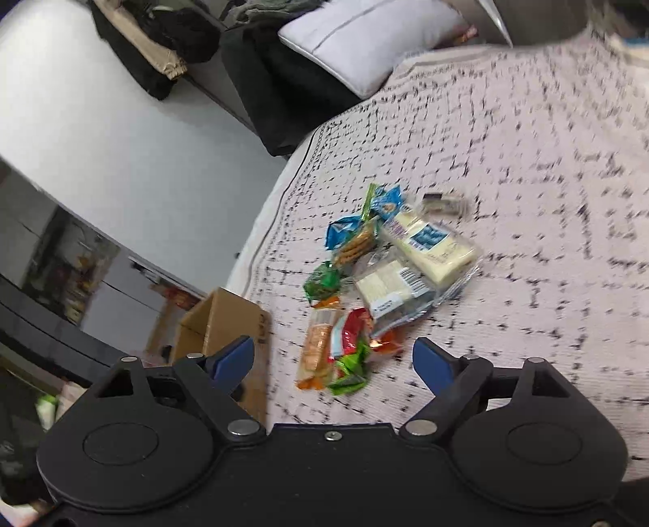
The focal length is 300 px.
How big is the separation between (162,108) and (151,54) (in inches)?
13.16

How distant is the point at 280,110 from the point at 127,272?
7.322 ft

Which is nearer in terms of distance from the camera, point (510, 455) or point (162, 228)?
point (510, 455)

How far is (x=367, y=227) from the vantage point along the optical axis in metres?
0.344

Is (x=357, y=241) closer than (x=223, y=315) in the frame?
Yes

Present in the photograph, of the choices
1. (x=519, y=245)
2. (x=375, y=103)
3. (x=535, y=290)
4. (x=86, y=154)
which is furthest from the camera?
(x=86, y=154)

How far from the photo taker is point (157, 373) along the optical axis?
7.8cm

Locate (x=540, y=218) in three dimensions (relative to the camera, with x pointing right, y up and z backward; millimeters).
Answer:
(174, 41, -210)

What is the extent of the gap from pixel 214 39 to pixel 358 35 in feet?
2.839

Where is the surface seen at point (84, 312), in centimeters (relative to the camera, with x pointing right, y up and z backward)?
(-209.7, -38.2, -189.9)

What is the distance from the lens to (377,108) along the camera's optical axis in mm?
495

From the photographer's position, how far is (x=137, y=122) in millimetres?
1155

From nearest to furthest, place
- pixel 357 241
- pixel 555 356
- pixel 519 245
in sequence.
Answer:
pixel 555 356 < pixel 519 245 < pixel 357 241

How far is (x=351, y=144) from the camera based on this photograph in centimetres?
51.9

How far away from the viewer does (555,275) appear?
18.5 cm

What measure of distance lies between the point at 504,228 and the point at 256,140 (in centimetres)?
165.4

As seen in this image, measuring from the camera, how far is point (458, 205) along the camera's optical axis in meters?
0.266

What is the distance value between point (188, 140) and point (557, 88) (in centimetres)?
157.3

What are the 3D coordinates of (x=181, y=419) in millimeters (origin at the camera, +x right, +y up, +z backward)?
(-33, -33, -54)

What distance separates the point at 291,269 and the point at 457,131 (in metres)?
0.313

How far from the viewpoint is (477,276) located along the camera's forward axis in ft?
0.770

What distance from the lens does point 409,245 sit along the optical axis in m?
0.268

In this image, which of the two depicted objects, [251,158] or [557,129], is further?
[251,158]
